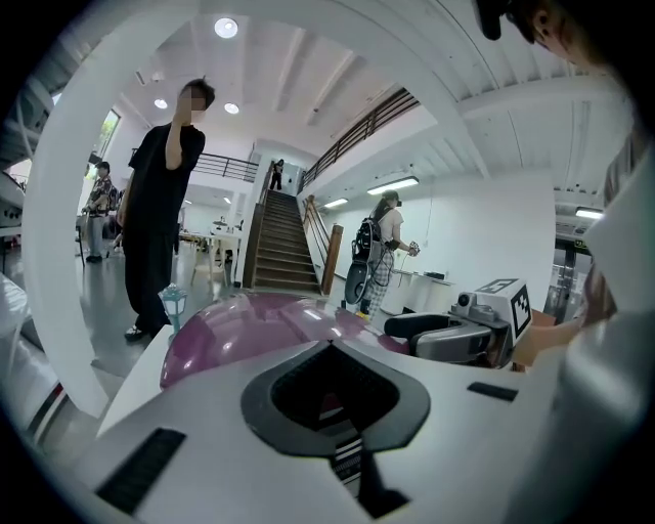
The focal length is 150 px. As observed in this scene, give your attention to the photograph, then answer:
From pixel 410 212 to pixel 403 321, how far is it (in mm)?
3317

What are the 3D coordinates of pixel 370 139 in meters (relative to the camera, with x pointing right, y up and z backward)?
(0.723, 2.062, -2.087)

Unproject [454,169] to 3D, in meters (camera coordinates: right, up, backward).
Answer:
(2.179, 1.631, -1.940)

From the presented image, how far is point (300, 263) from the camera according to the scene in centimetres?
325.4

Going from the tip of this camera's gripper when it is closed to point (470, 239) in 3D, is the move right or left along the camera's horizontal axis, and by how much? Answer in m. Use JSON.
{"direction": "right", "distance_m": 2.162}

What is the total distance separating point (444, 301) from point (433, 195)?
1.919 m

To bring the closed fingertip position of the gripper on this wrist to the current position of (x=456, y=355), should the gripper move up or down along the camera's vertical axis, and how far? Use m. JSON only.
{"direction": "down", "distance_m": 0.033}

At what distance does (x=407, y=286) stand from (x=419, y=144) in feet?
6.988

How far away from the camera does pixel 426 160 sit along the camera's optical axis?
6.536ft

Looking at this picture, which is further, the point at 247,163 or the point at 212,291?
the point at 247,163

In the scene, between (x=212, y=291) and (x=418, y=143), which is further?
(x=212, y=291)

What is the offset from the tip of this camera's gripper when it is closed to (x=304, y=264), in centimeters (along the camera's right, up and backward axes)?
(-49.3, 5.8, -318.7)

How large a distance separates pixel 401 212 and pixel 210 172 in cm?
667.0

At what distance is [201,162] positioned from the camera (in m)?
4.304

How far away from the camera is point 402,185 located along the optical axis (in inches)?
95.82

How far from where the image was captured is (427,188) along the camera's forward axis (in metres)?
2.512

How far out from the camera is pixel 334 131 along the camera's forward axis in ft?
18.389

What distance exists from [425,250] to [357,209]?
246.5cm

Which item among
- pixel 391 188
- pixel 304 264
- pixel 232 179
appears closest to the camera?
pixel 391 188

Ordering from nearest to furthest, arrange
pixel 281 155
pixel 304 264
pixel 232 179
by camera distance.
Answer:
pixel 304 264 < pixel 232 179 < pixel 281 155

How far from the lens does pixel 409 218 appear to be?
2.863m

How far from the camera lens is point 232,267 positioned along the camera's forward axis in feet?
7.366

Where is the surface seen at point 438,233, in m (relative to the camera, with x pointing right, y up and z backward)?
(1.933, 0.538, -2.320)

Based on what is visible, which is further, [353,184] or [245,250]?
[353,184]

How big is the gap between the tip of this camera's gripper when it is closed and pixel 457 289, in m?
2.741

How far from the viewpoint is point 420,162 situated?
209.3 cm

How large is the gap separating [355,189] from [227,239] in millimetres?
3351
